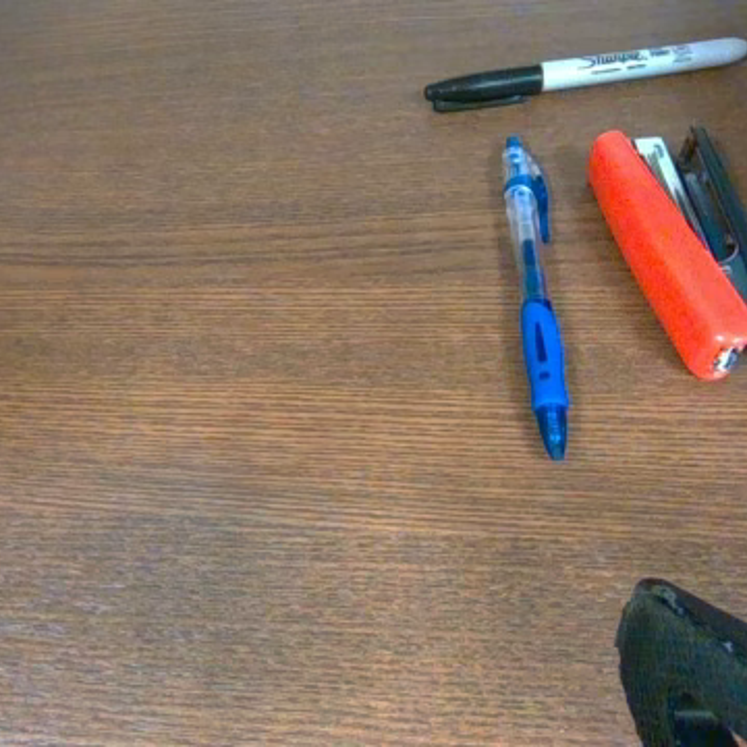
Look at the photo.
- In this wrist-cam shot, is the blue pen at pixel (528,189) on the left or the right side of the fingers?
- right
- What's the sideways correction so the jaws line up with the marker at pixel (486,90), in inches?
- right: 3.2 inches
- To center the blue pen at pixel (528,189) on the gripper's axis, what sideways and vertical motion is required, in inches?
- right: 3.5 inches, up: 0.9 inches
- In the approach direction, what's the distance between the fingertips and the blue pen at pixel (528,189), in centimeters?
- 19.4 centimeters
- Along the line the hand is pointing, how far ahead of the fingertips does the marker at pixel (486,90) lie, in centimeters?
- 25.2 centimeters
